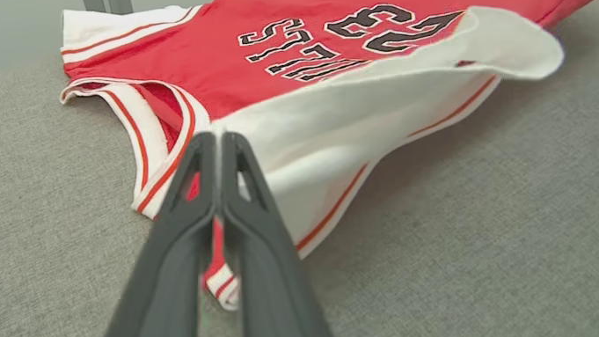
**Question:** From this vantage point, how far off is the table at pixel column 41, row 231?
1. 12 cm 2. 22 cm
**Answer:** 2

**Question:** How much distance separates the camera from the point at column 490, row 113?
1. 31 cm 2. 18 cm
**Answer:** 1

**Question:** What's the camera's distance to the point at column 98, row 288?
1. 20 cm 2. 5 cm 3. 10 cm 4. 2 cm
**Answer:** 1

